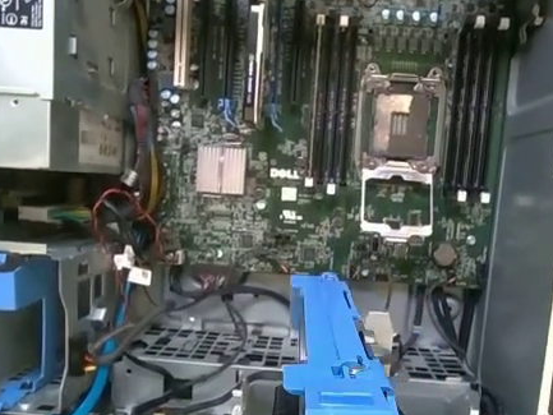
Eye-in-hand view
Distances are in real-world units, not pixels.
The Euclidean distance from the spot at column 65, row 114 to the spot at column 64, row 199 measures 12 cm.
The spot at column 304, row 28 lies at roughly 47 cm from the camera.
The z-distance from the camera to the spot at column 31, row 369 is 42 cm.
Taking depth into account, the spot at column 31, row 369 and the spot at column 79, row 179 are 17 cm apart.
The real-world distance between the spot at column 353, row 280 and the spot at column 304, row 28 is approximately 24 cm.
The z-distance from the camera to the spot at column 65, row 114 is 36 cm.
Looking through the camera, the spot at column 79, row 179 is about 46 cm away.
